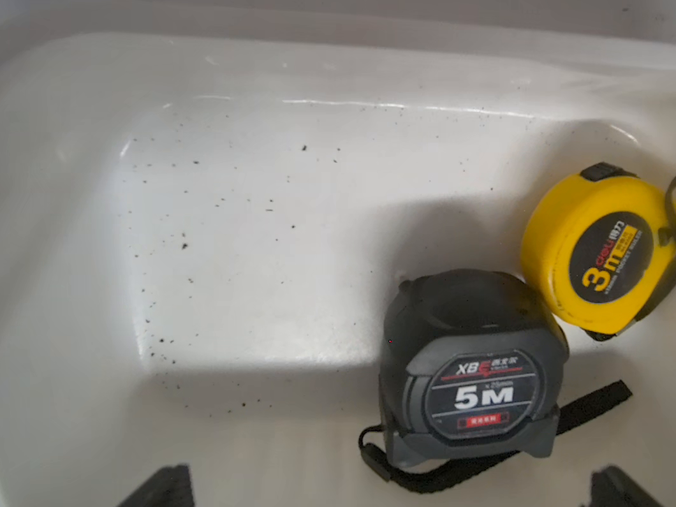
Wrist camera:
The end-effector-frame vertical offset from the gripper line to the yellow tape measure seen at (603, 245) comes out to 0.6 inches up.
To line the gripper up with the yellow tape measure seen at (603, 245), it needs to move 3.1 inches right.
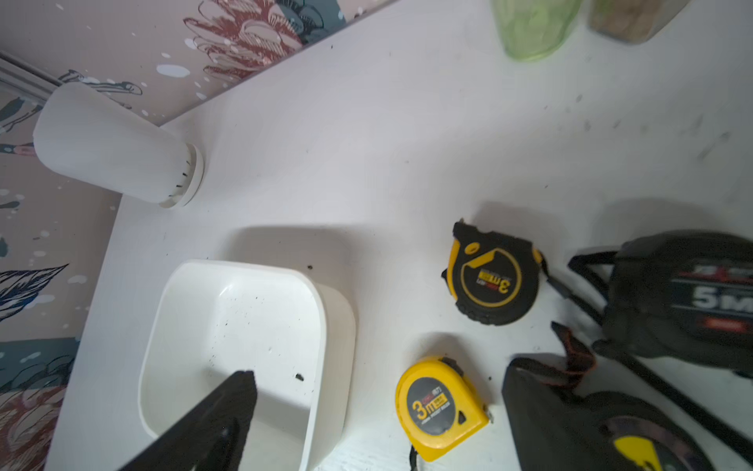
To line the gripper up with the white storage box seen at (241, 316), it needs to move 6.8 inches left.
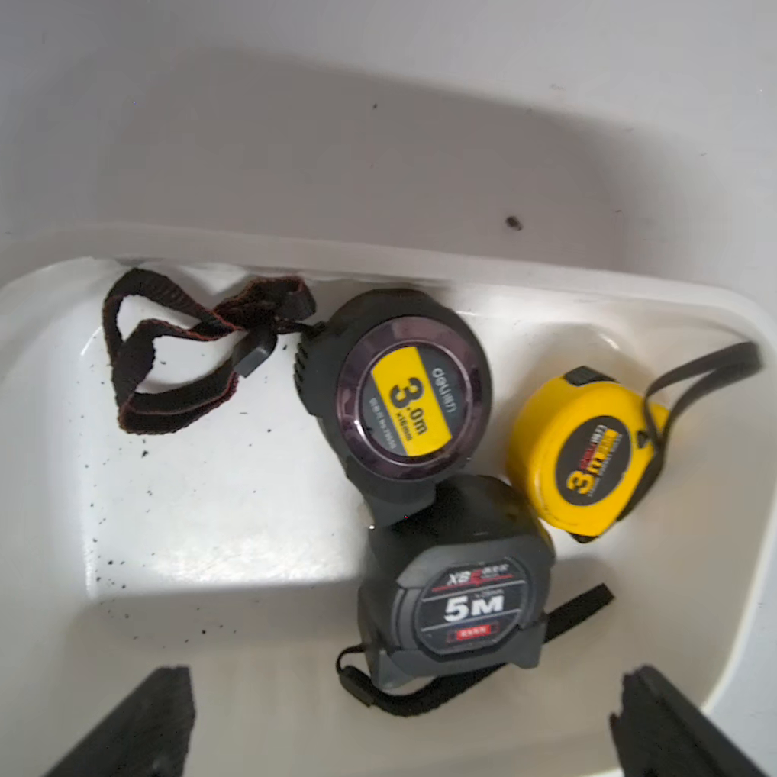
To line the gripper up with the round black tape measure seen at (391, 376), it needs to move 0.2 inches left.
